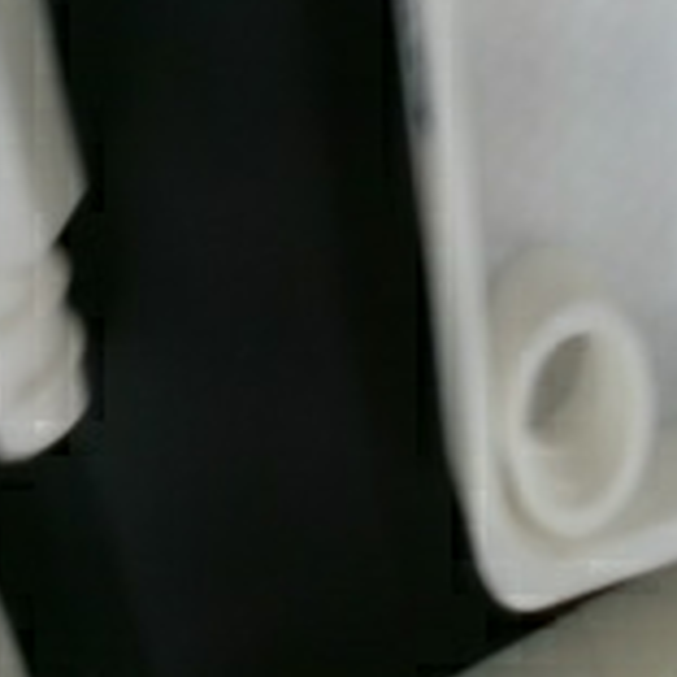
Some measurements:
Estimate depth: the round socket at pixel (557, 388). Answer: In this image, the depth of the round socket at pixel (557, 388) is roughly 16.9 cm.
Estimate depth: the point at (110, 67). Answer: In this image, the depth of the point at (110, 67) is roughly 15.7 cm.
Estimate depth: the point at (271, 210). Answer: In this image, the depth of the point at (271, 210) is roughly 16.5 cm.
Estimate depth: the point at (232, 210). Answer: In this image, the depth of the point at (232, 210) is roughly 16.5 cm.
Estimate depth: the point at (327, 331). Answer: In this image, the depth of the point at (327, 331) is roughly 17.2 cm.
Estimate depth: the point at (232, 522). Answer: In this image, the depth of the point at (232, 522) is roughly 18.1 cm.
